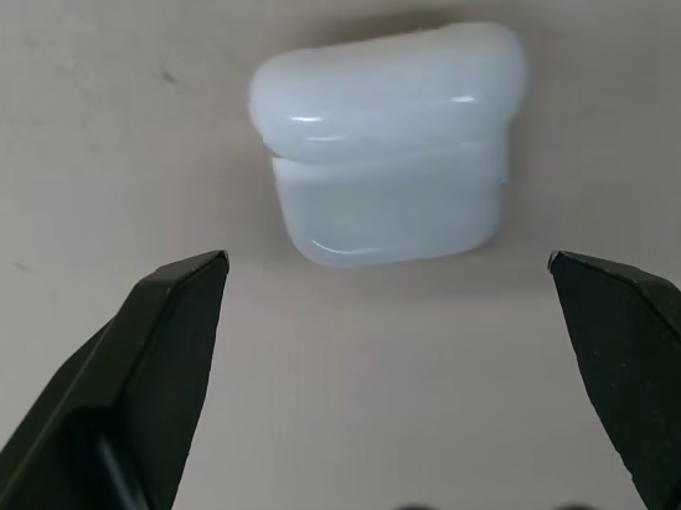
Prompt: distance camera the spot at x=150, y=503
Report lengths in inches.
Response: around 2.7 inches

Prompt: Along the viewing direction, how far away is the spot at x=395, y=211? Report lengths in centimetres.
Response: around 10.0 centimetres

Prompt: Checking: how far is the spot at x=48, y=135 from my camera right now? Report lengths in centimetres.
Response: around 10.5 centimetres

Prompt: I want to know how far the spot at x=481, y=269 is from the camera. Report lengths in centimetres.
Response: around 10.9 centimetres

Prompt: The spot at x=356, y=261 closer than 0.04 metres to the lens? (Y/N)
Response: N

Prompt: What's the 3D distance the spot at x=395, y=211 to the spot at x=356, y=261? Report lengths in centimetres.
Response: around 1.3 centimetres

